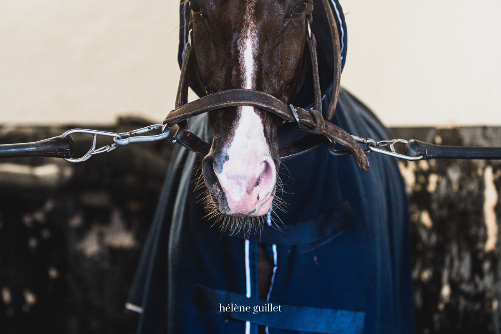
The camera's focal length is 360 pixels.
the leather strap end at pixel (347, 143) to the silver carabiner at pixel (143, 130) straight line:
32.3 centimeters
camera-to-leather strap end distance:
58.2 centimeters
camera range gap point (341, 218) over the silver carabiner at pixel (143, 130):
15.2 centimeters
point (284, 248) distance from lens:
69.0 centimeters
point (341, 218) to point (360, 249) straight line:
7.8 centimeters
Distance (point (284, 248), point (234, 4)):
43.7 centimeters
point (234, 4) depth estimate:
55.7 centimeters
